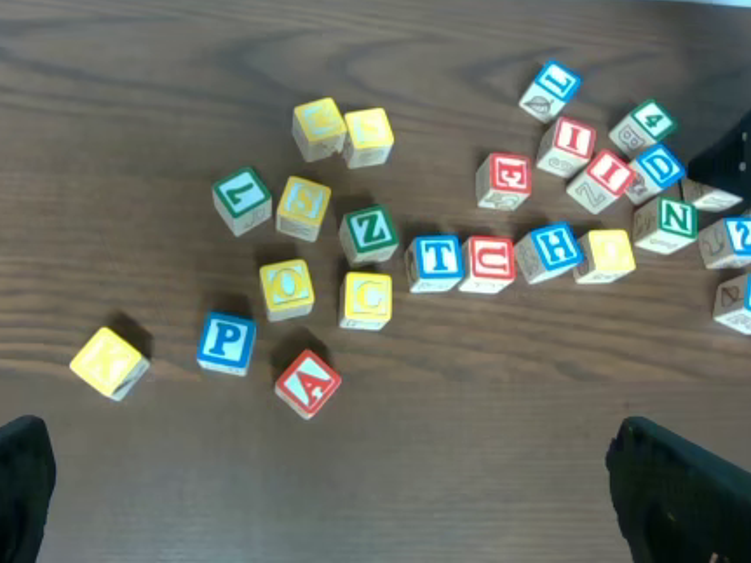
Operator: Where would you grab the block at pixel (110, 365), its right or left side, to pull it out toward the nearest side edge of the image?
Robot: left
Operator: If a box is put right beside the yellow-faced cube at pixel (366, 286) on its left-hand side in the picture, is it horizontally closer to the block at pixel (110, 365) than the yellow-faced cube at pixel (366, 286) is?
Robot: yes
